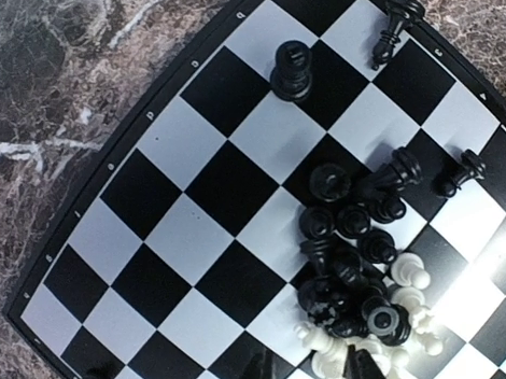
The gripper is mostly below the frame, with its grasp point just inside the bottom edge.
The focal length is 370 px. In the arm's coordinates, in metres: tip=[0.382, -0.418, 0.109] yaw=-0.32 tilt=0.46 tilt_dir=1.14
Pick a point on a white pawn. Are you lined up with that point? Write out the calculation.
White pawn: at (408, 271)
Spot straight below the gripper: (303, 309)
Gap right in the picture: about 0.047 m
Gap up in the picture: about 0.012 m
Picture right, in the arm's axes = (cos(yaw), sin(yaw)) = (cos(-0.32), sin(-0.32)) = (0.949, -0.315)
Picture up, in the arm's axes = (-sin(yaw), cos(yaw)) = (0.315, 0.949)
Move = gap right * picture right + gap up * picture up = 0.047 * (0.949, -0.315) + 0.012 * (0.315, 0.949) = (0.048, -0.003) m
Target = tip + move = (0.382, -0.418) + (0.048, -0.003) = (0.430, -0.421) m
Length of the move = sqrt(0.048^2 + (-0.003)^2) = 0.048 m
Lined up (within 0.02 m)? 0.048 >= 0.02, so no
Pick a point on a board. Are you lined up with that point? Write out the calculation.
Board: at (164, 276)
Spot straight below the gripper: (303, 309)
Gap right in the picture: about -0.065 m
Gap up in the picture: about 0.008 m
Picture right, in the arm's axes = (cos(yaw), sin(yaw)) = (cos(-0.32), sin(-0.32)) = (0.949, -0.315)
Picture up, in the arm's axes = (-sin(yaw), cos(yaw)) = (0.315, 0.949)
Move = gap right * picture right + gap up * picture up = -0.065 * (0.949, -0.315) + 0.008 * (0.315, 0.949) = (-0.059, 0.028) m
Target = tip + move = (0.382, -0.418) + (-0.059, 0.028) = (0.323, -0.390) m
Length of the move = sqrt((-0.059)^2 + 0.028^2) = 0.065 m
Lined up (within 0.02 m)? 0.065 >= 0.02, so no
